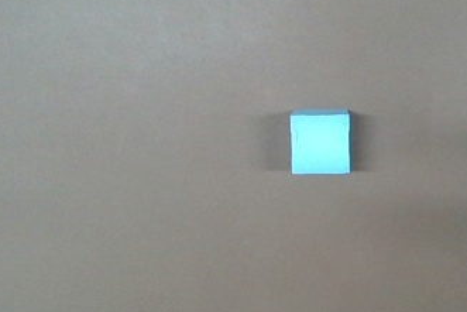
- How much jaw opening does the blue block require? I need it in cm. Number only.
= 5.9
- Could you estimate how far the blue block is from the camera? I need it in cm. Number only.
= 56.1
